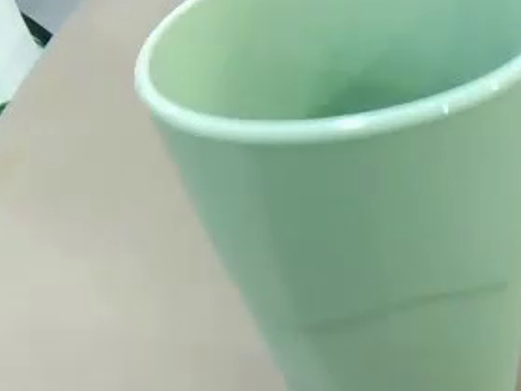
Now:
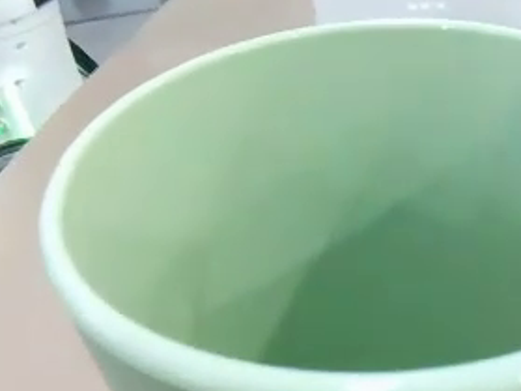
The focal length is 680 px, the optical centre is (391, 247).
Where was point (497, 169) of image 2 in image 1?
[453, 19]
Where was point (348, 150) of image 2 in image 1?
[348, 19]
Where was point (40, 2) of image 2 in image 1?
out of view
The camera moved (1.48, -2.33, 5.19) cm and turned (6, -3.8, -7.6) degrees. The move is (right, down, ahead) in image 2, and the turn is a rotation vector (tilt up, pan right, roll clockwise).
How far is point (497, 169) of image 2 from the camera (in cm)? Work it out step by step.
Match in image 1: (453, 19)
Lens distortion: too large to triangulate
Estimated depth: about 11.8 cm
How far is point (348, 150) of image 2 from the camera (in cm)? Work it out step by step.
Match in image 1: (348, 19)
Lens distortion: too large to triangulate
Estimated depth: about 12.1 cm
